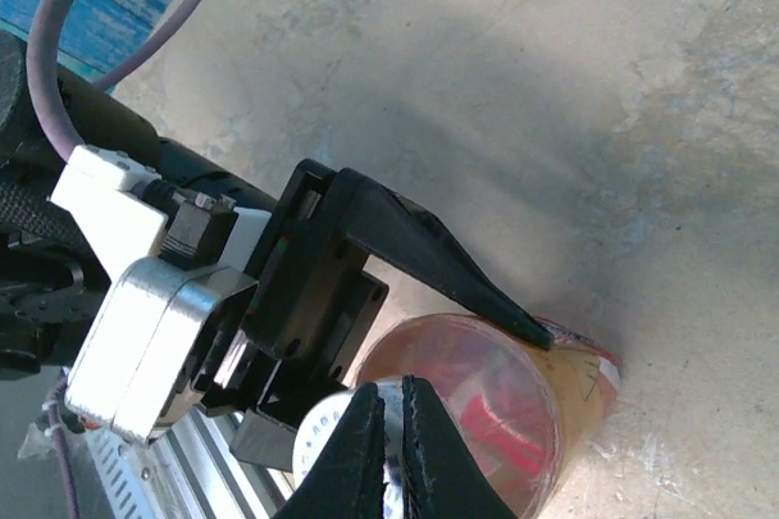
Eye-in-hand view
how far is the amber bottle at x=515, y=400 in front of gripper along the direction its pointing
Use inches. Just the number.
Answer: 1.2
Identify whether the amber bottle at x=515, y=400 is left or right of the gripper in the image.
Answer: right
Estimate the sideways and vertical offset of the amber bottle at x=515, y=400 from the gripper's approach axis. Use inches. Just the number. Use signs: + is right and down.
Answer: (1.3, 1.1)
